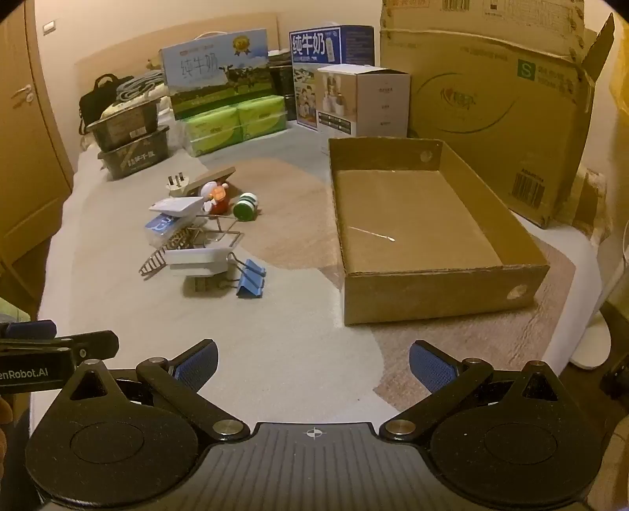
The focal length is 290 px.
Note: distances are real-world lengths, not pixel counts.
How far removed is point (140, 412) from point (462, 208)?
459mm

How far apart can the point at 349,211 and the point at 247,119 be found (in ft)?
1.393

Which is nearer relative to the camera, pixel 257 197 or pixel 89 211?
pixel 257 197

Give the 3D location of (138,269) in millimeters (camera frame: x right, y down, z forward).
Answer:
(-237, -4, 352)

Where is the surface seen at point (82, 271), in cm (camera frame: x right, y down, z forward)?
(-36.3, -0.2, 36.1)

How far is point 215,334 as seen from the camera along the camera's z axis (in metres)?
0.275

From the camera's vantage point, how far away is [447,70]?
0.366 meters

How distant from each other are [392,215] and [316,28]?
0.480 m

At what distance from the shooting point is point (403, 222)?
38.2 cm

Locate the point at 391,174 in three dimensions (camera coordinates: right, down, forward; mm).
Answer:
(139, -171, 484)

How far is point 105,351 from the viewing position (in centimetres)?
15.0

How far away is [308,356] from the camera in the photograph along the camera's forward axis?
253mm

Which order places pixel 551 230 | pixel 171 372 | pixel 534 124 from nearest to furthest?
pixel 171 372 < pixel 534 124 < pixel 551 230

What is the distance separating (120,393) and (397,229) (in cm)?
36.2

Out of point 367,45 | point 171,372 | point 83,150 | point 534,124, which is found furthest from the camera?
point 83,150

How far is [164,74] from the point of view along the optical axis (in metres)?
0.516

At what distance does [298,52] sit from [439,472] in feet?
2.603

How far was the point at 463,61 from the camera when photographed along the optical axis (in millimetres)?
331

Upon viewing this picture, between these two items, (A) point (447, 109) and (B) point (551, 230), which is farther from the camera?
(A) point (447, 109)

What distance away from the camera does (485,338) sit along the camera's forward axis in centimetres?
24.5

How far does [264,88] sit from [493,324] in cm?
74.1

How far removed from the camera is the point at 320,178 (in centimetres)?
49.0

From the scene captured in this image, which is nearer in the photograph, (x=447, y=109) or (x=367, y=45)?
(x=447, y=109)
